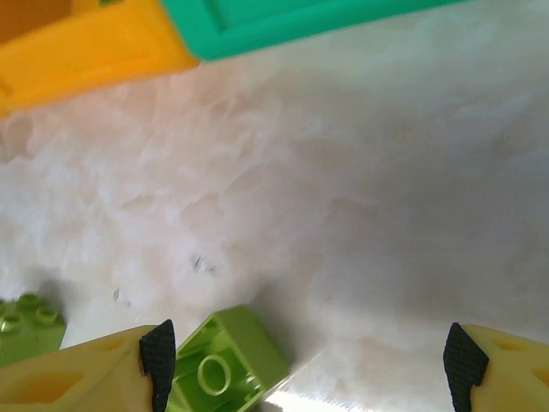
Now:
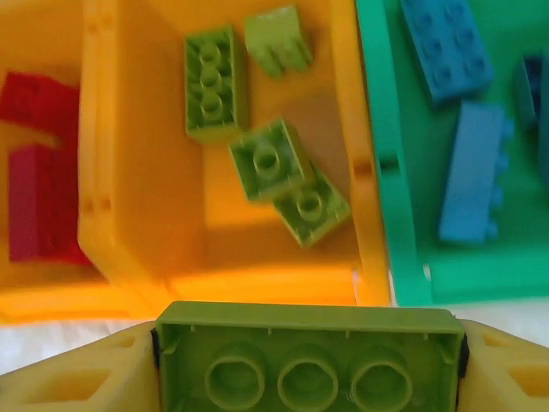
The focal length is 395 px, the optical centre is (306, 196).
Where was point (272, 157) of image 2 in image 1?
out of view
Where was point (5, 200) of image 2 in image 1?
out of view
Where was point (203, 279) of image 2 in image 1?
[5, 45]
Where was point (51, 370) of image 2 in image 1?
on the gripper
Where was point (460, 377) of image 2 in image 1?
on the gripper
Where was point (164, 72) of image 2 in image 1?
out of view
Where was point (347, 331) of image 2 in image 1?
moved
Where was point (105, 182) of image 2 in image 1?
out of view
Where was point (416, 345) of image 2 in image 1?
moved
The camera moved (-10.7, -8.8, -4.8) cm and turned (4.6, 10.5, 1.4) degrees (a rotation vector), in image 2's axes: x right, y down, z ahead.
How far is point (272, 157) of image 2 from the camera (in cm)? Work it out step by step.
Match in image 1: out of view, so can't triangulate
Estimated depth: about 19.3 cm
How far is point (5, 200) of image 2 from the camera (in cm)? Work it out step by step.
Match in image 1: out of view, so can't triangulate
Estimated depth: about 24.5 cm
